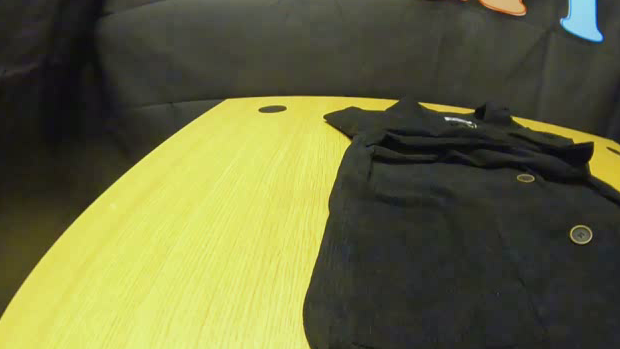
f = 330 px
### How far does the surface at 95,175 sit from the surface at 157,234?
Around 69.2 cm, point to point.

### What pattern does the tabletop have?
The tabletop has a fine, streaky wood-grain pattern.

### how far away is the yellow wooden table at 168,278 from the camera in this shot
It's 19.4 cm away.

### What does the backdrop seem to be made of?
Dark fabric

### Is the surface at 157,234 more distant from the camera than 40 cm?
no

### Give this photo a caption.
A black garment with buttons lies on a yellowish table in front of a dark backdrop.

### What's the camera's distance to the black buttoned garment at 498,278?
17.3 cm.

